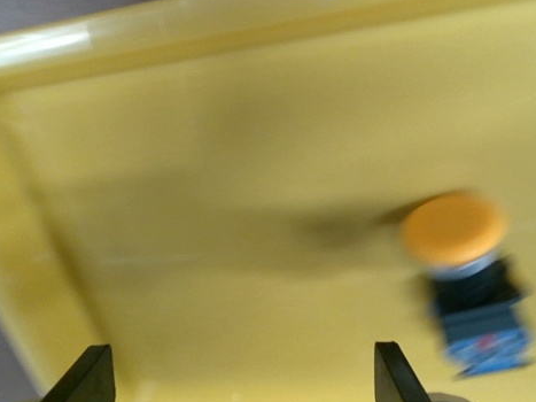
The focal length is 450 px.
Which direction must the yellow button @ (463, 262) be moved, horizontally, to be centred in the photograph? left
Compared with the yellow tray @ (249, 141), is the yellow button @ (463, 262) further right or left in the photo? right
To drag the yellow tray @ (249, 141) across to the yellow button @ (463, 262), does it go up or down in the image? down
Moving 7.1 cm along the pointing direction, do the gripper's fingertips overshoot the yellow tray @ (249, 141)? Yep
